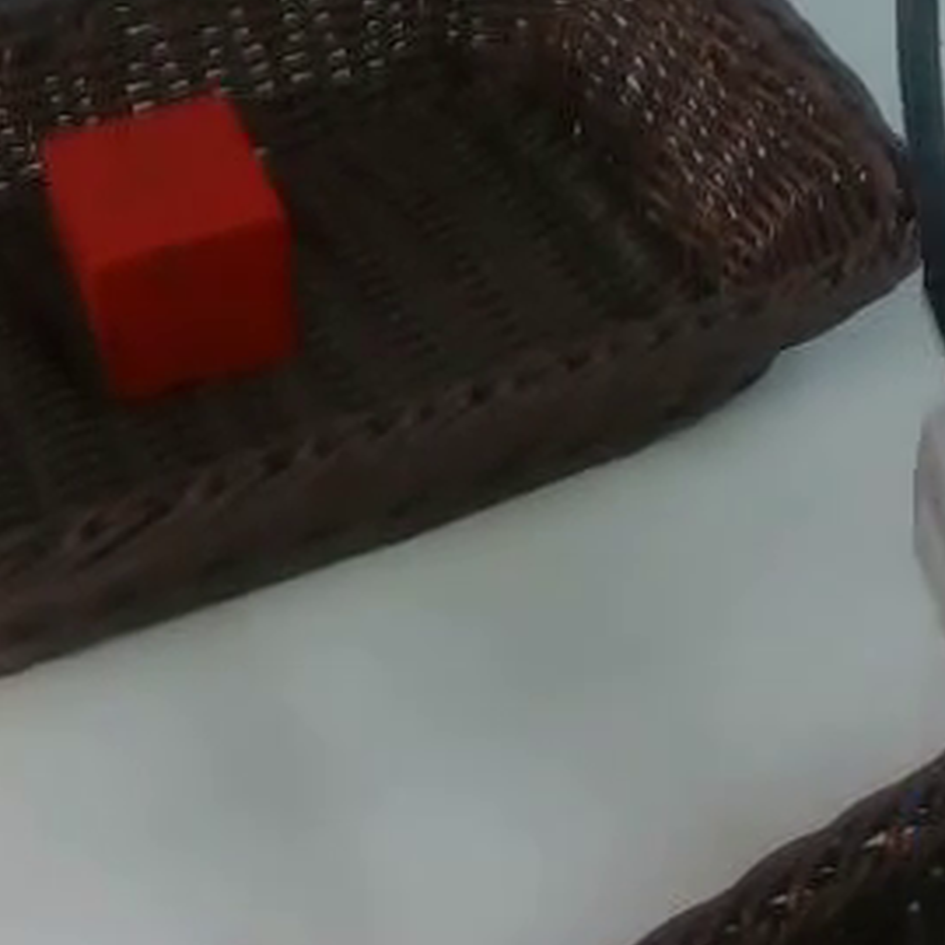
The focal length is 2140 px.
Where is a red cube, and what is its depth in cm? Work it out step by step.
Position in the image: (169, 246)
Endpoints: (139, 115), (214, 377)
Size in the image = √((214 − 139)² + (377 − 115)²) = 273 px
Physical size ≈ 6.8 cm
Distance = focal length × physical size / size in the image = 2140 × 6.8 / 273 = 53.3 cm
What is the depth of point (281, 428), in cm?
53.8
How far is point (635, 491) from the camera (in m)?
0.544
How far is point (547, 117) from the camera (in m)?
0.607
